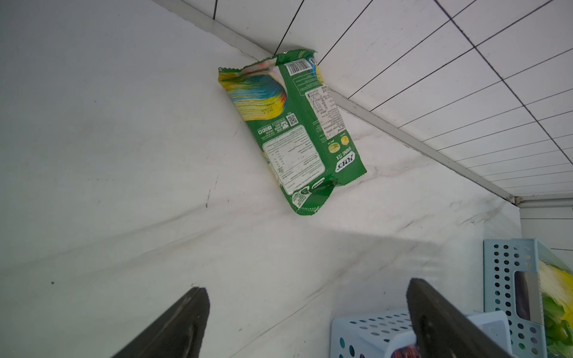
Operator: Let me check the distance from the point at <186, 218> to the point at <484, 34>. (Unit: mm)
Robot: Estimated: 332mm.
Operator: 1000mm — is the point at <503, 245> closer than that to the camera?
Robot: Yep
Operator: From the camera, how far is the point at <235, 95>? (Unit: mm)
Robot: Roughly 203mm from the viewpoint.
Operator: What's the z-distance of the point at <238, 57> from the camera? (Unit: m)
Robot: 0.227m from the camera.
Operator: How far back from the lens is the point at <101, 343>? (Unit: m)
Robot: Maybe 0.142m.
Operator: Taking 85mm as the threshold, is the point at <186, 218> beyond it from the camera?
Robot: Yep
